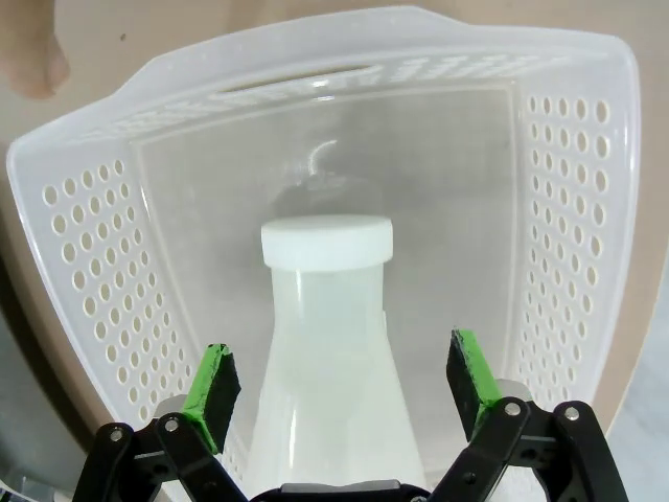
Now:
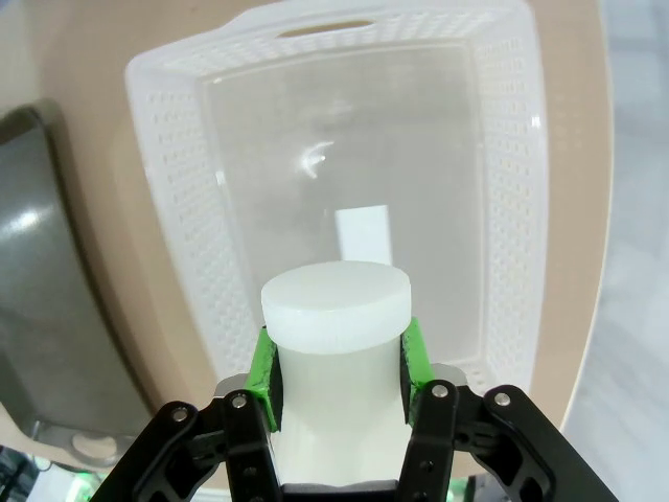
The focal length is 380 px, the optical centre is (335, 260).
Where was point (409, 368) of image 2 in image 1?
on the gripper
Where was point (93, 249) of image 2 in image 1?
[43, 329]
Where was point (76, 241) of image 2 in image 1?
[23, 320]
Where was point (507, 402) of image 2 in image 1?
on the gripper
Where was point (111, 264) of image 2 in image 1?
[63, 347]
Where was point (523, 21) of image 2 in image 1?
[624, 82]
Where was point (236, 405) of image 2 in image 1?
on the gripper
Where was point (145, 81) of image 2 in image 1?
[34, 172]
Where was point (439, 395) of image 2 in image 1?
on the gripper
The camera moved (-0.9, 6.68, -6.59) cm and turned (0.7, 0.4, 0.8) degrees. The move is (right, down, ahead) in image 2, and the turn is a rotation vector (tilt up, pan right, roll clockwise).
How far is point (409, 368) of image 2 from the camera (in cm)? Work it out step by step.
Same point in image 1: it moves with the camera, so can't triangulate
Depth by eye ≈ 11.7 cm
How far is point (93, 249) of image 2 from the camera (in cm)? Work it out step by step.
Same point in image 1: (43, 329)
Lens distortion: too large to triangulate
Depth by eye ≈ 28.5 cm
